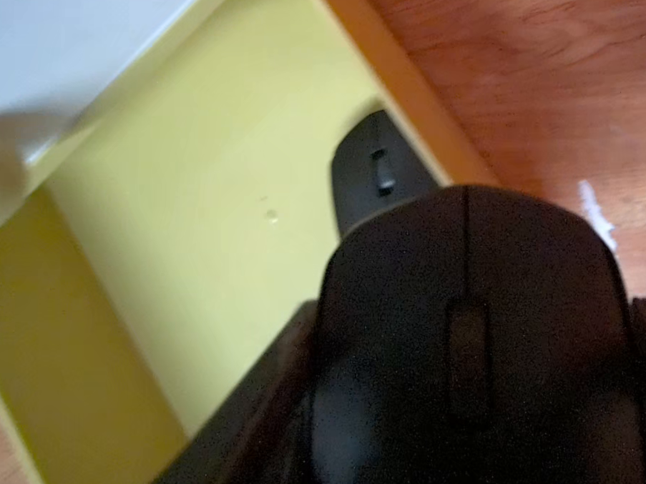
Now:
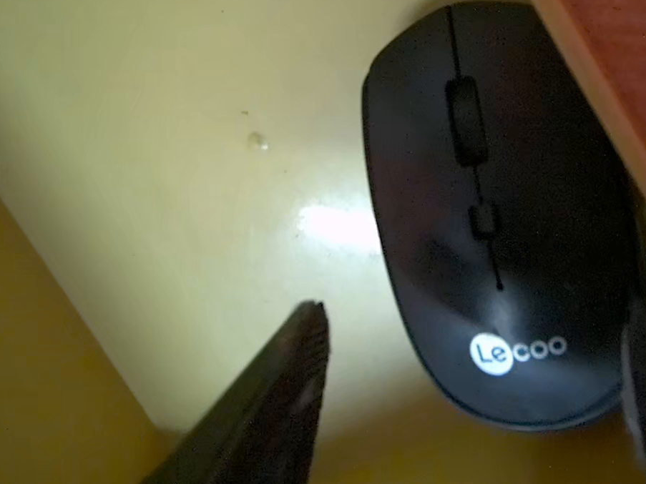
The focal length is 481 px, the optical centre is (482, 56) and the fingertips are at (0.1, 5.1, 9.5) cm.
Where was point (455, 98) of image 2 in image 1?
[377, 161]
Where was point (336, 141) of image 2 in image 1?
[315, 203]
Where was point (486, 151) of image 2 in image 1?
[393, 188]
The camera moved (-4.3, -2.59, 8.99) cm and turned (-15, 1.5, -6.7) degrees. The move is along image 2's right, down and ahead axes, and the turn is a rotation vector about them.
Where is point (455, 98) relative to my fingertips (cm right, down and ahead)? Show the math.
Match in image 1: (377, 161)
Lens distortion: small
Without the rotation = (377, 161) rotated by (15, -1.5, 6.7) degrees = (362, 20)
Parallax in x = 362 - 455 = -93 px
Pixels from centre = 362 - 482 = -120 px
Depth = (focal length * move right - pixels from centre * move ahead) / parallax = (481 * (-4.3) - (-120) * 8.99) / (-93) = (-2068.3 - (-1078.8)) / (-93) = -989.5 / (-93) = 10.6 cm
Right of the camera = (x - centre x) * depth / focal length = (455 - 482) * 10.6 / 481 = -0.6 cm
Down from the camera = (y - centre y) * depth / focal length = (98 - 56) * 10.6 / 481 = 0.9 cm
Offset = (right, down, depth) - fingertips = (-0.6, 0.9, 10.6) - (0.1, 5.1, 9.5) = (-0.7, -4.2, 1.1) cm
Between the fingers? no
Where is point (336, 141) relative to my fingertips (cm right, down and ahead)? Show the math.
Match in image 1: (315, 203)
Lens distortion: small, but non-square pixels can throw off triangulation
Estimated depth: about 13.9 cm
Right of the camera: about -4.2 cm
Down from the camera: about 2.3 cm
Offset = (right, down, depth) - fingertips = (-4.2, 2.3, 13.9) - (0.1, 5.1, 9.5) = (-4.3, -2.8, 4.4) cm
Between the fingers? no
